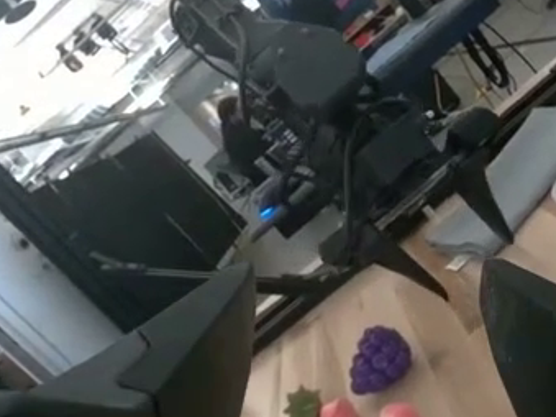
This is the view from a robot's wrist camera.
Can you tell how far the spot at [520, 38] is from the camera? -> 443.1 centimeters, roughly.
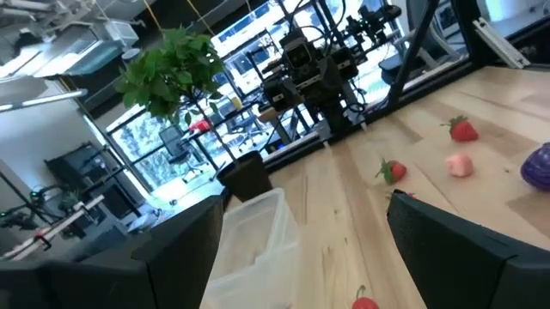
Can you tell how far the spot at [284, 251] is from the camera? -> 34.9 centimeters, roughly.
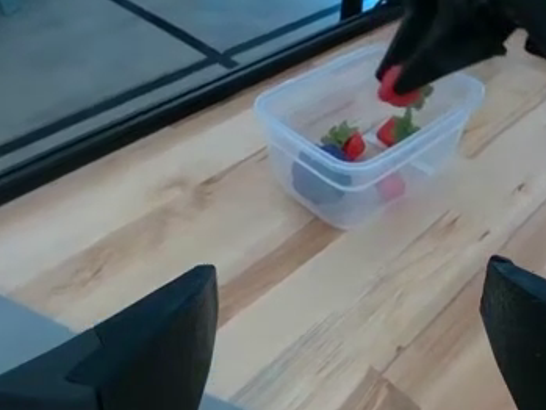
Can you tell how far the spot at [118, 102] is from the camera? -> 215.2 centimeters, roughly.
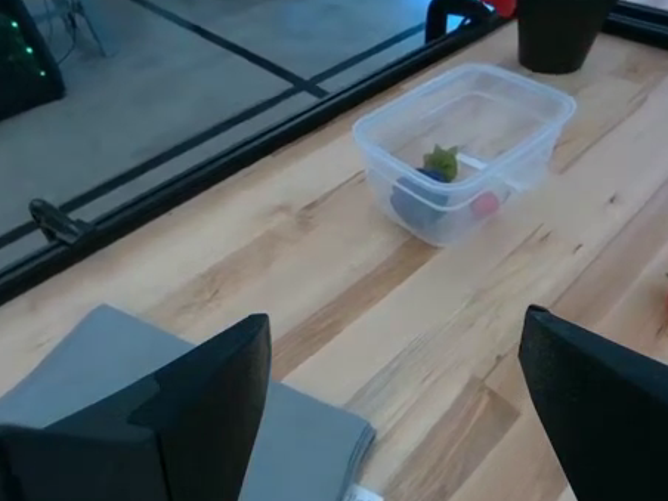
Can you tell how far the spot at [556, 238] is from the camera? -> 40.7 centimeters, roughly.
